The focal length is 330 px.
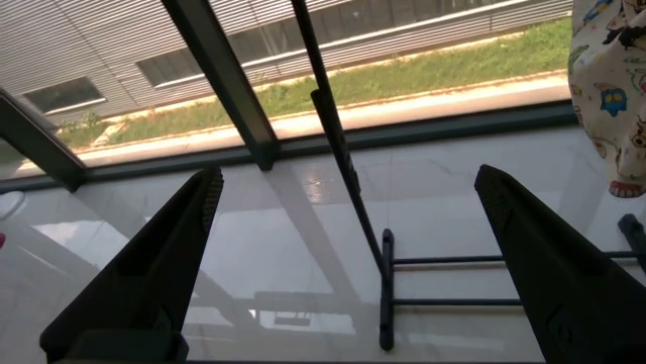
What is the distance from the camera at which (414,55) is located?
116.0cm

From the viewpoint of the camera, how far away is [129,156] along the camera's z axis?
162.0 centimetres

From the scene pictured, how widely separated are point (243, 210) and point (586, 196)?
3.371 feet

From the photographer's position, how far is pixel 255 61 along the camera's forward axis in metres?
1.232

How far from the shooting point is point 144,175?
5.111 ft

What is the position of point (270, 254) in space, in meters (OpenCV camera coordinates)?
(-0.159, 0.223, 1.034)

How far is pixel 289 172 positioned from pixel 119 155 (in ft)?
3.202

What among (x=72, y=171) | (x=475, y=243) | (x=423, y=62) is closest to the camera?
(x=475, y=243)

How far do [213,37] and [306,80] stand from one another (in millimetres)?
371

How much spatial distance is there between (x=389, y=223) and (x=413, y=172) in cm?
20.9

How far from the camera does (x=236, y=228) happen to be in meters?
1.142

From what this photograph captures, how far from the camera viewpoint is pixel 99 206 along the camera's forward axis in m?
1.512

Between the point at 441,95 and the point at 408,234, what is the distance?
603 millimetres

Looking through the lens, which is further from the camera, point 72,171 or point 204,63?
point 72,171

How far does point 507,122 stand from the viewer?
1.045 metres

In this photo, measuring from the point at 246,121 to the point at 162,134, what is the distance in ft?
2.099

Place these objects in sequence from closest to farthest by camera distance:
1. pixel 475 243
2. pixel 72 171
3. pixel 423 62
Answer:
1. pixel 475 243
2. pixel 423 62
3. pixel 72 171

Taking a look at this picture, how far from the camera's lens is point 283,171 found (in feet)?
4.152

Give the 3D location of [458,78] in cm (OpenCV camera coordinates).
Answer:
(50.9, -38.6, 121.3)

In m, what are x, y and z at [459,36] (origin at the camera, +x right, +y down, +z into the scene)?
(0.466, -0.490, 1.100)

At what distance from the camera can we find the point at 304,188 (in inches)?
46.18

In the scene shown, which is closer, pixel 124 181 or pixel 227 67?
pixel 227 67
